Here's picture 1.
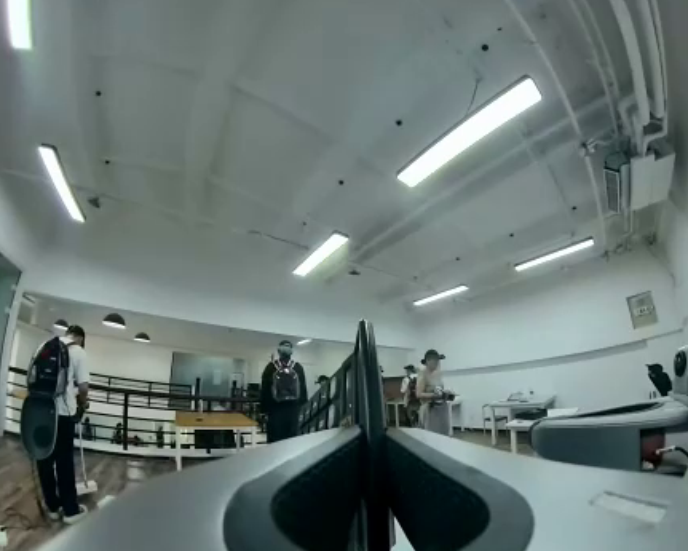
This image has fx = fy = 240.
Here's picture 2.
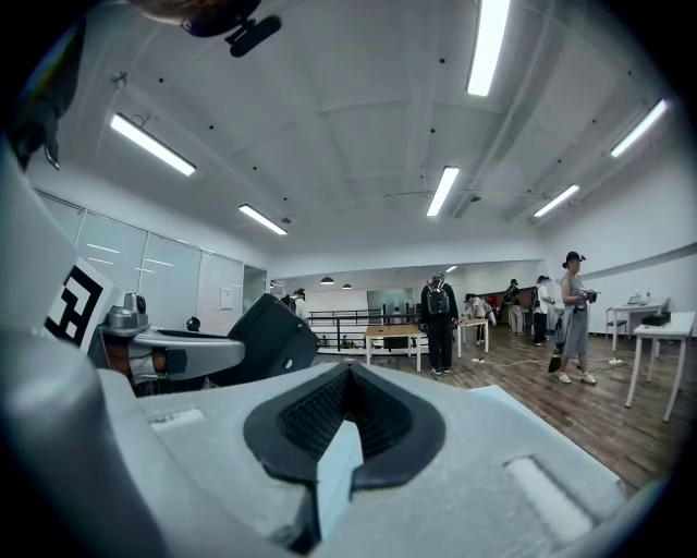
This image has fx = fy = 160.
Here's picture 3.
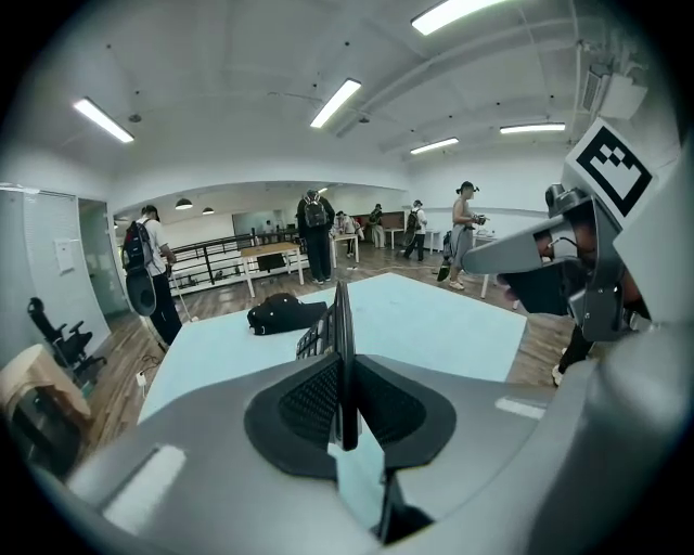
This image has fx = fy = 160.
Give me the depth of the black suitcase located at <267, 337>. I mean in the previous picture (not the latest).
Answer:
0.6 ft
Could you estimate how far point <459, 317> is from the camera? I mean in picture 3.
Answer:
1.8 ft
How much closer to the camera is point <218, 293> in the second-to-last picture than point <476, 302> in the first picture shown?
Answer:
7.1 ft
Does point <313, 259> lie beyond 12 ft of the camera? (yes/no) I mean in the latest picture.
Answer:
no
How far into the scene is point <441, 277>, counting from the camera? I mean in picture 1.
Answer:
15.4 ft
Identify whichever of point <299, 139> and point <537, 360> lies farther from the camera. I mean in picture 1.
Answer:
point <537, 360>
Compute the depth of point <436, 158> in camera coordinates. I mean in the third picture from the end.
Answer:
5.4 ft
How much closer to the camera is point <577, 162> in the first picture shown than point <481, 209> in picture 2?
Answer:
4.2 ft
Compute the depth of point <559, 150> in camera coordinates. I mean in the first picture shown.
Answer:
6.4 ft
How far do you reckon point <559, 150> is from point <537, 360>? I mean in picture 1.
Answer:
12.2 ft
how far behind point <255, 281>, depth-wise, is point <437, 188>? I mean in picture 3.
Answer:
3.6 ft
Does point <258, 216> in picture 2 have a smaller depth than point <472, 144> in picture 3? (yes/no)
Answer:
yes
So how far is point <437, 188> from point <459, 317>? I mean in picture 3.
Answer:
17.3 ft
